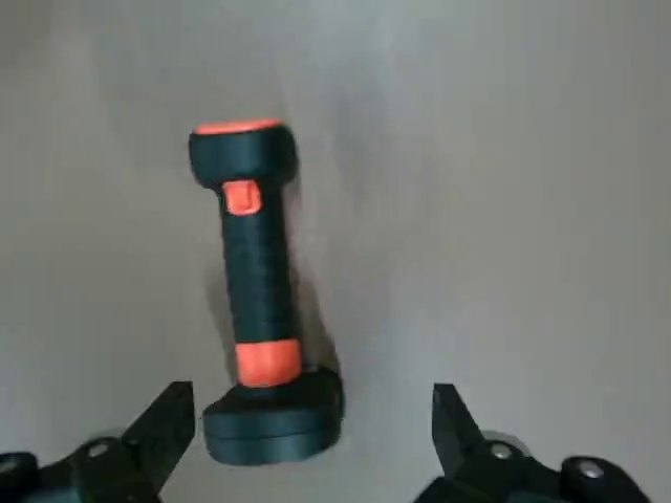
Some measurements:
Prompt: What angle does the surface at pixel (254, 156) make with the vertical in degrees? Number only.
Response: 69

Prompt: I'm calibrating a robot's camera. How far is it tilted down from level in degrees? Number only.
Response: 79

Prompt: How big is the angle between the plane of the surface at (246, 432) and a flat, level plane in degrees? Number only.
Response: 13

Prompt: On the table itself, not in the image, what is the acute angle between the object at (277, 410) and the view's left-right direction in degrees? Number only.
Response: 83

